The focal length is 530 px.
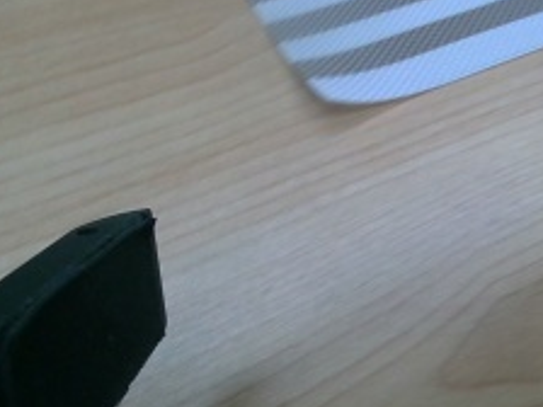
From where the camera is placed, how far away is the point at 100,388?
0.247 ft

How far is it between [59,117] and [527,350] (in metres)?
0.14

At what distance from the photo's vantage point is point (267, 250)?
0.13 m

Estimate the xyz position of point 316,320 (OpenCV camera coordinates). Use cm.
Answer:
(1.1, 2.7, 12.1)

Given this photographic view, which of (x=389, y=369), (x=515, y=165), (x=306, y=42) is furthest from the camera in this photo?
(x=306, y=42)

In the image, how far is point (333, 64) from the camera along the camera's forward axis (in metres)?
0.16

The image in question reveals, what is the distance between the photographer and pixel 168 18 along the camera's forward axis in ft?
0.59

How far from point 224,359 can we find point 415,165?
6.9cm

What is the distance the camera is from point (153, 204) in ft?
0.47

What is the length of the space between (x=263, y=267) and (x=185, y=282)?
18 millimetres

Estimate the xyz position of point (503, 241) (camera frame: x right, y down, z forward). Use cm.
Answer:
(5.8, 0.9, 12.4)

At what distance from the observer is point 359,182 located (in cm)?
13.9

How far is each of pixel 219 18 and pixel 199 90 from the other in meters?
0.03

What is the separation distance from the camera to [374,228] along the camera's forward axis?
0.430 ft

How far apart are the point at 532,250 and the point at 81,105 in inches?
5.22

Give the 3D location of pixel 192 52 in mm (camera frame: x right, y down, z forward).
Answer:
(-24, -48, 172)

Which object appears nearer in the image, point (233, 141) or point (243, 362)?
point (243, 362)

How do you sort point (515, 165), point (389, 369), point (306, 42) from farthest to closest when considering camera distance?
point (306, 42)
point (515, 165)
point (389, 369)

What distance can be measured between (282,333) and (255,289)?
0.01 m

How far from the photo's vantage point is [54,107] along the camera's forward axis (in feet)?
0.54

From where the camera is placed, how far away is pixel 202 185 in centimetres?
14.5

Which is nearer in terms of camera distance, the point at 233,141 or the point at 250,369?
the point at 250,369

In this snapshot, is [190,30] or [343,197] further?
[190,30]
